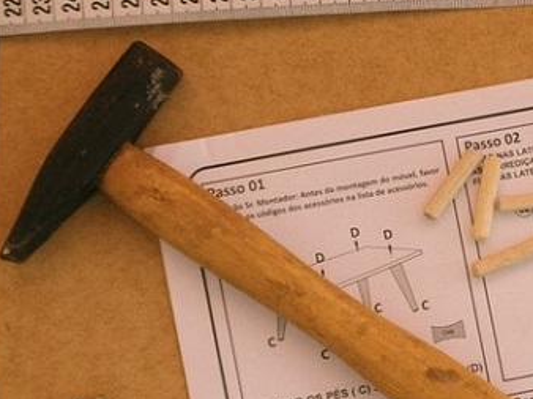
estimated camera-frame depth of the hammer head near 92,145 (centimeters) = 62.7
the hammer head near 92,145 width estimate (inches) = 0.7
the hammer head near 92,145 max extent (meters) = 0.087
